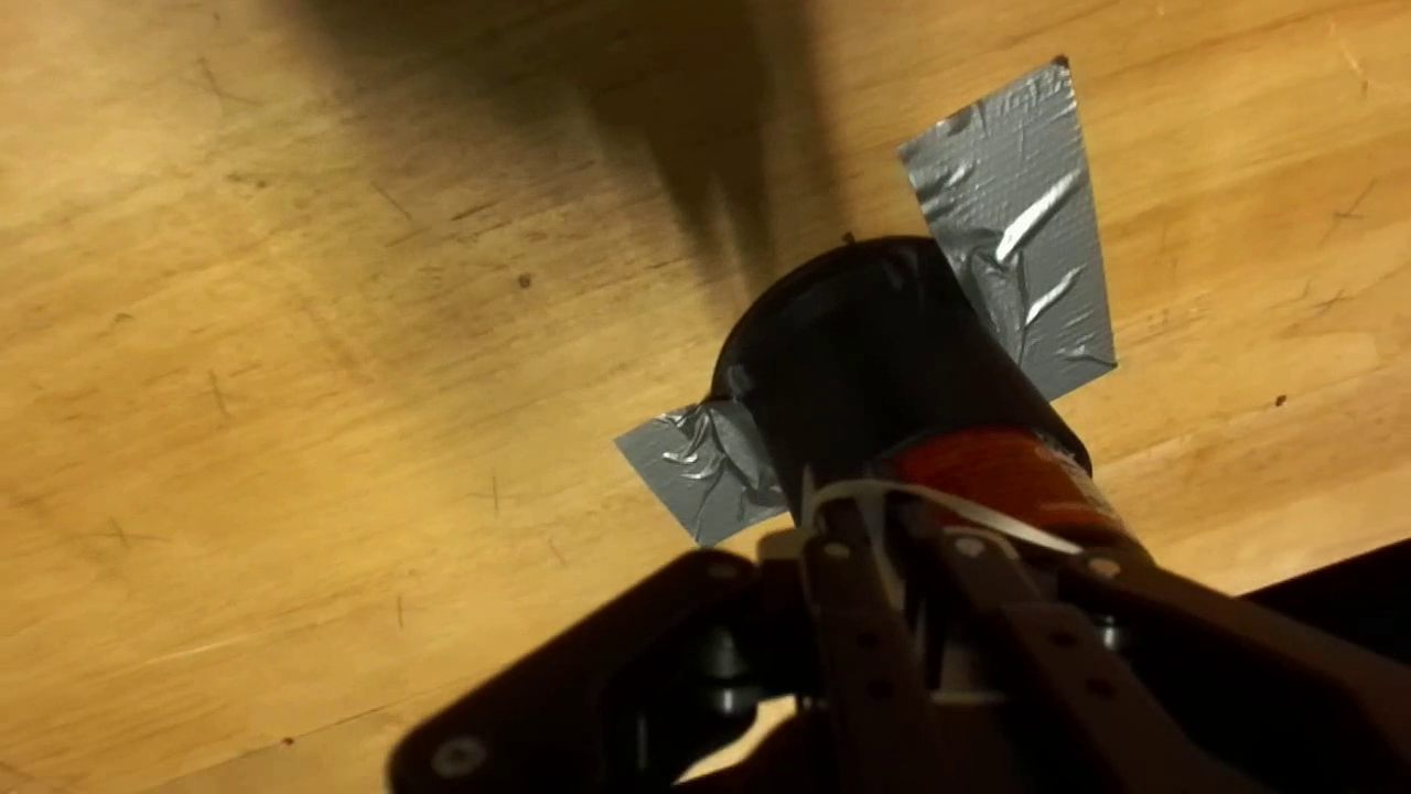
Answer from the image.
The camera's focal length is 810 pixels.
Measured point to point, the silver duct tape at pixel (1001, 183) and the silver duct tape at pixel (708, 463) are 12.9 centimeters apart.
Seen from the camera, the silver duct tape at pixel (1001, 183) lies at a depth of 23.4 centimeters.
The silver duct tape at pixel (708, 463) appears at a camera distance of 28.1 centimeters.
